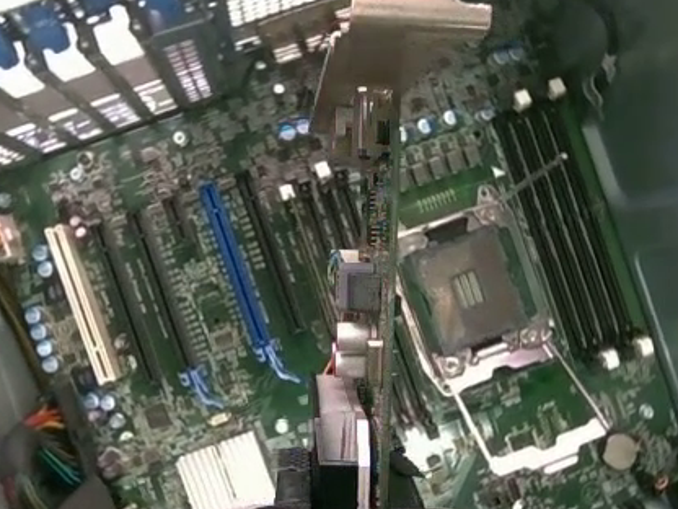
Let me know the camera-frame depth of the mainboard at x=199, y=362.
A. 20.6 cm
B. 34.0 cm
B
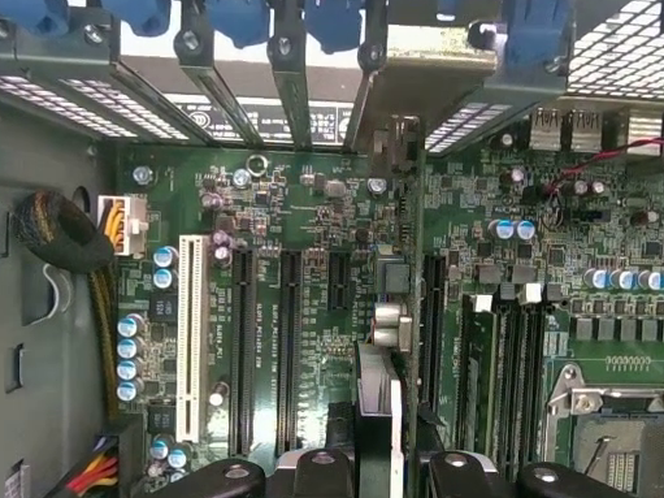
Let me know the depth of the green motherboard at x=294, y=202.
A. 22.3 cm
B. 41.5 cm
A
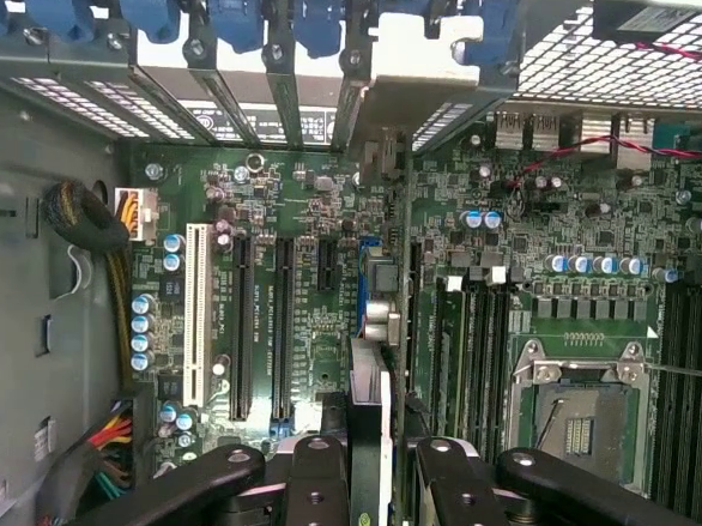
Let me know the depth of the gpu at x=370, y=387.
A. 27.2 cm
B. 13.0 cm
B
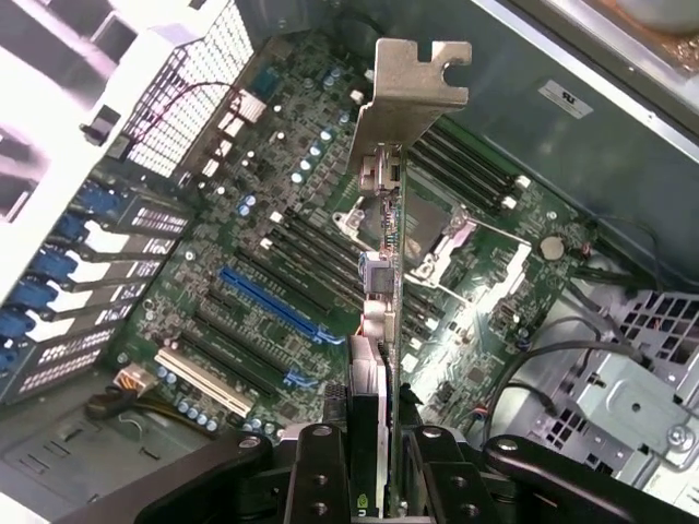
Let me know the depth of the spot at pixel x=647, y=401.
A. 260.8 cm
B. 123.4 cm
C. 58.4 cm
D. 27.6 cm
D
